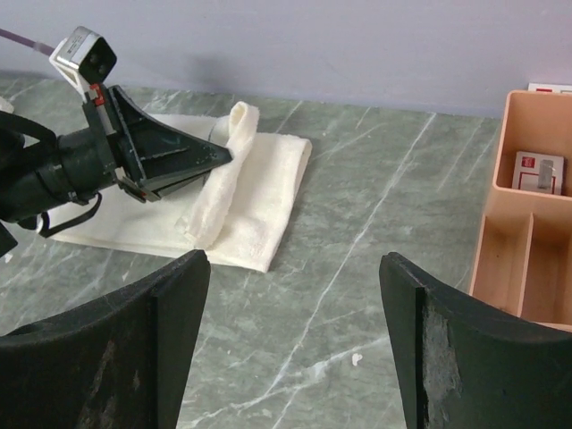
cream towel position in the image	column 266, row 192
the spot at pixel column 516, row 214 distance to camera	26.9 cm.
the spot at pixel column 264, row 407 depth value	32.5 cm.
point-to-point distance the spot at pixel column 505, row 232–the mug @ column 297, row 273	Not in this picture.
